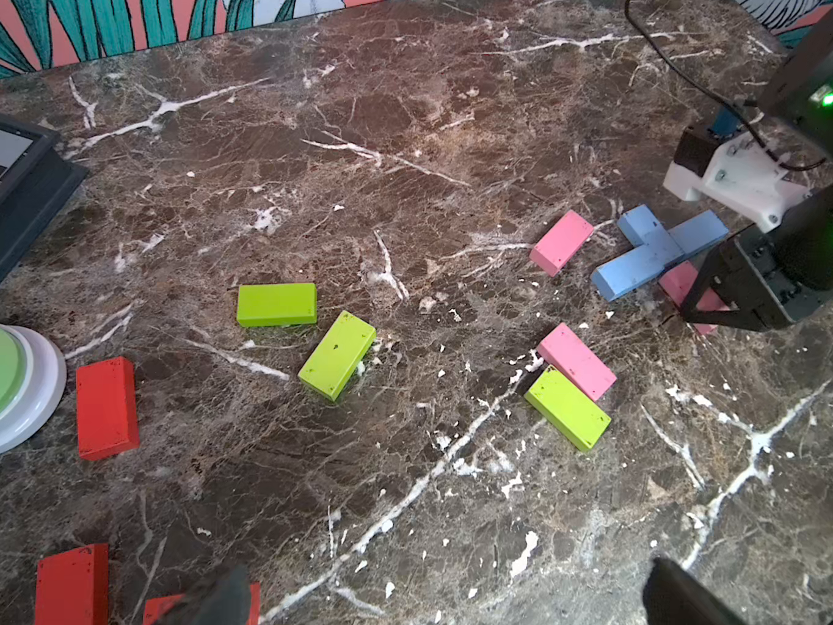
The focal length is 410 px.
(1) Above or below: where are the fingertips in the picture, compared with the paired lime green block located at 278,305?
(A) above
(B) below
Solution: B
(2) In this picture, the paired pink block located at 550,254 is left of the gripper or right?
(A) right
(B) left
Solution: A
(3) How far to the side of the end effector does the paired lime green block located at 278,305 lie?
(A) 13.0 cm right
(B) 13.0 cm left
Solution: B
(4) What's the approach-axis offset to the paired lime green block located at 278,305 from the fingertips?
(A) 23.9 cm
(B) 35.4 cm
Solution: A
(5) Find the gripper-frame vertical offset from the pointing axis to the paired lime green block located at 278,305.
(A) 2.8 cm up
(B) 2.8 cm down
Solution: B
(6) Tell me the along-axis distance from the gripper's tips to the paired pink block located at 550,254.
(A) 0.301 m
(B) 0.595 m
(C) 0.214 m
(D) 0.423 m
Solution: A
